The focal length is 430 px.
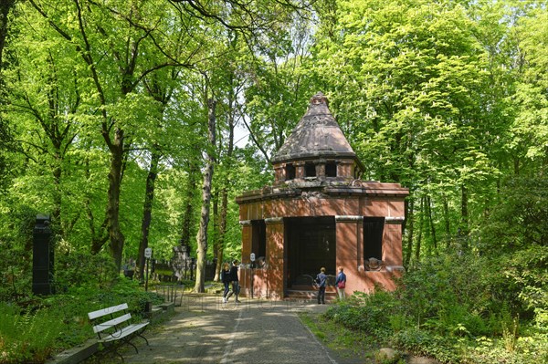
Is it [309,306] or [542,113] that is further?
[542,113]

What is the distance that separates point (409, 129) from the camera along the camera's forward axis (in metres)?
23.8

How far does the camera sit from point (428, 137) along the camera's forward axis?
23734mm

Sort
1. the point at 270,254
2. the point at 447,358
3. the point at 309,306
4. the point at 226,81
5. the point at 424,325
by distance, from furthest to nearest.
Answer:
the point at 226,81, the point at 270,254, the point at 309,306, the point at 424,325, the point at 447,358

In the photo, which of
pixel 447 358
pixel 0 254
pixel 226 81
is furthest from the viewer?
pixel 226 81

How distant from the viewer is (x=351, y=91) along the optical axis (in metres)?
26.2

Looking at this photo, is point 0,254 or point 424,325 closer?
point 424,325

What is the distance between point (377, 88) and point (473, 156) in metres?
6.57

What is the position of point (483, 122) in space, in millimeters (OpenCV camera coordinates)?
(12786, -3621, 25953)

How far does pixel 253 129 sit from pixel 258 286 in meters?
14.3

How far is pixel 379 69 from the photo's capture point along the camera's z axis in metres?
25.1

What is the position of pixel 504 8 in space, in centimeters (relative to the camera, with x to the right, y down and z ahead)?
(1581, -1190, 2917)

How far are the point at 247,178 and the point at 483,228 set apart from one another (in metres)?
18.7

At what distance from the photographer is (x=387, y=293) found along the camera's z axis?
13.1 metres

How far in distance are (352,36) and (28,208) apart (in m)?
19.8

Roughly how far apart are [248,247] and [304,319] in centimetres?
1002

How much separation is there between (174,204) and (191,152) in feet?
91.8

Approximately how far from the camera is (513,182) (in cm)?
1070

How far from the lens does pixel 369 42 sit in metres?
24.6

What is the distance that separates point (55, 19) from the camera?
60.0 ft

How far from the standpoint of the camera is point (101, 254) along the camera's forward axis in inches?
580

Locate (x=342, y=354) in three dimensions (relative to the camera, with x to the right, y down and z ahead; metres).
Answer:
(1.44, 3.65, 9.01)

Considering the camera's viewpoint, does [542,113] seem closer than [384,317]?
No
